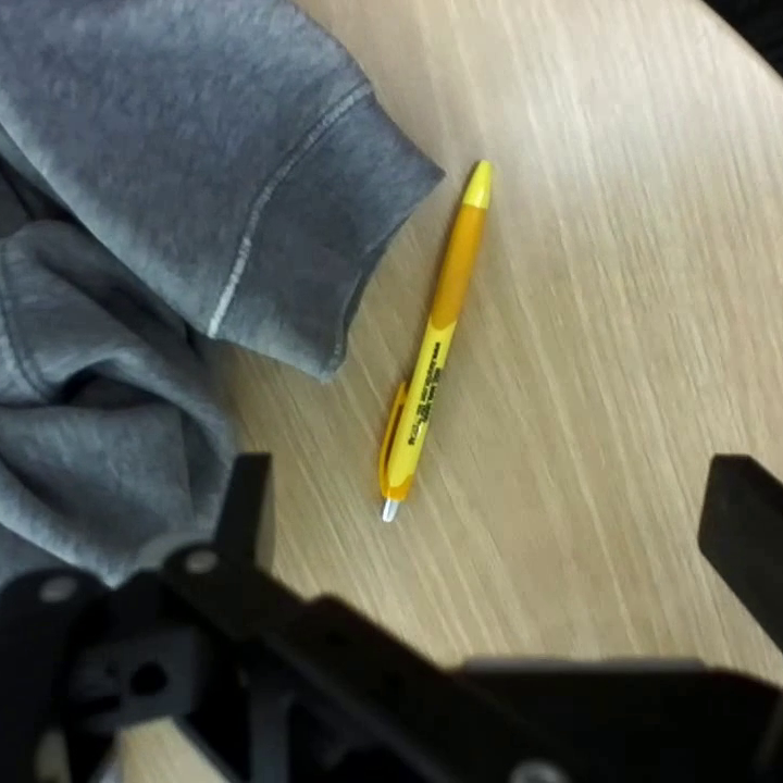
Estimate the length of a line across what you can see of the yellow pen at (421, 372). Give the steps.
Physical size ~ 13.7 cm
Edge pixels: (381, 515), (482, 161)
Size in pixels = sqrt((482 - 381)**2 + (515 - 161)**2) = 368 px
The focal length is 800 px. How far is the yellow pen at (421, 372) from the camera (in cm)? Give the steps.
Distance from the camera = focal length * physical size / size in pixels = 800 * 13.7 / 368 = 29.8 cm
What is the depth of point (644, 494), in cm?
31.2
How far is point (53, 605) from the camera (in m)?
0.103
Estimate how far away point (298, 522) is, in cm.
31.9
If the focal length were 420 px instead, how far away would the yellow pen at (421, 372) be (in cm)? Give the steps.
Distance from the camera = focal length * physical size / size in pixels = 420 * 13.7 / 368 = 15.6 cm
